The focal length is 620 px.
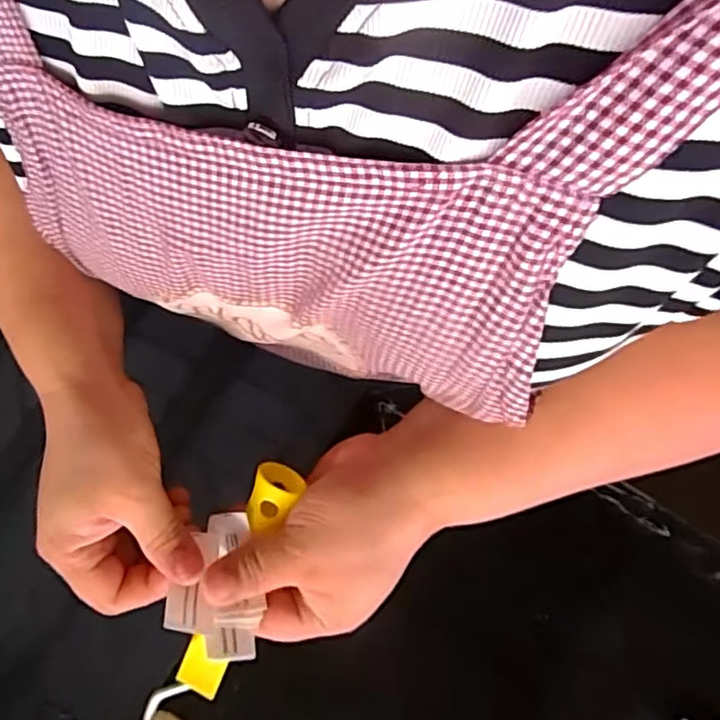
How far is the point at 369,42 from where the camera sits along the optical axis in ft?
0.573

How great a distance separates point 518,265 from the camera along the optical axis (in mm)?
218

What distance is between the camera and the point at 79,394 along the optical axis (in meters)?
0.303

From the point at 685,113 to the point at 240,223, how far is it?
0.145 metres

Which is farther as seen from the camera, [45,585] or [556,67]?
[45,585]

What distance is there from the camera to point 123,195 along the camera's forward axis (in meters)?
0.245

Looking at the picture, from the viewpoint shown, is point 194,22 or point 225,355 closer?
point 194,22

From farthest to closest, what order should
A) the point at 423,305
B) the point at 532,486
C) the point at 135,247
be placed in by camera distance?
the point at 532,486 > the point at 135,247 > the point at 423,305

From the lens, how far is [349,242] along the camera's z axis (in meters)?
0.236

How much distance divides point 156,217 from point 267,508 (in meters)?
0.167

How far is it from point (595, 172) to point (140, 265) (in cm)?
19.8

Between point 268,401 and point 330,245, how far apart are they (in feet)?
0.835

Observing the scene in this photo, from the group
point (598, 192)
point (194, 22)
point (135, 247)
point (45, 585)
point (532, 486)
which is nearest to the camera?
point (194, 22)

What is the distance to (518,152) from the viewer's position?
0.615 ft

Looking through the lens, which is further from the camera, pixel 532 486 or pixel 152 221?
pixel 532 486

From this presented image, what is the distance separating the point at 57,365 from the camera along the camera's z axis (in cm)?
30.7

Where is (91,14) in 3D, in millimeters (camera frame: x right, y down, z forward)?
(-93, -121, 185)

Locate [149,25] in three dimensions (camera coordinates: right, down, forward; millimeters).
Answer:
(-68, -109, 178)

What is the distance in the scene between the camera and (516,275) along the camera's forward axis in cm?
22.1

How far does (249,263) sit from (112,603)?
190 mm

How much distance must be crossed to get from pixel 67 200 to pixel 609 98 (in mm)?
221

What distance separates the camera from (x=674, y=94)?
0.168 meters

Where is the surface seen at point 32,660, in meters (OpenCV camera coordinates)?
(-0.232, 0.207, 0.424)
